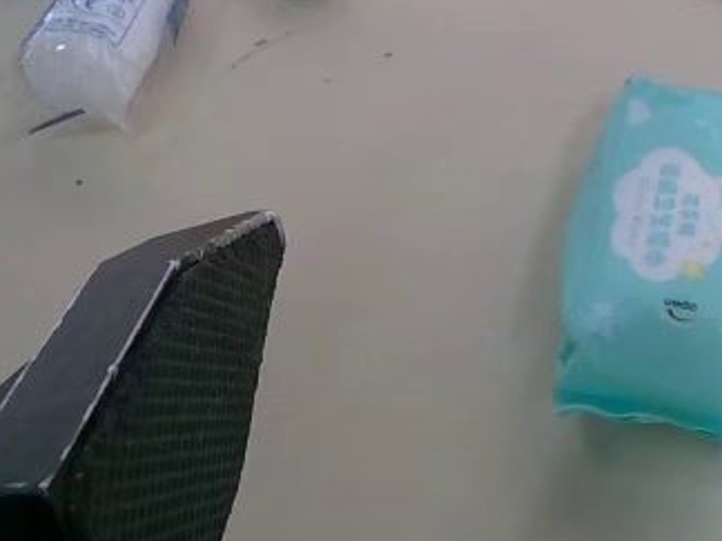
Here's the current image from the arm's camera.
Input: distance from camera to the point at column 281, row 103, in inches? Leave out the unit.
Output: 9.7
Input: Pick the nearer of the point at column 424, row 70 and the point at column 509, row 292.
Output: point at column 509, row 292
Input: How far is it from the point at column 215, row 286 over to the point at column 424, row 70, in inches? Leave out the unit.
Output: 7.1
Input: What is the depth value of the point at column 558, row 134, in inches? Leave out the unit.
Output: 9.1
